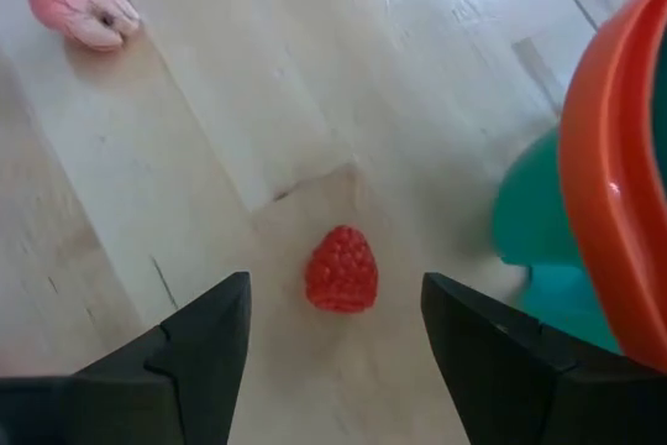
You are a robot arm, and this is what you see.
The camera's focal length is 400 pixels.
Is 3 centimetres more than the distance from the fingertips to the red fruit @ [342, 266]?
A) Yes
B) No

A

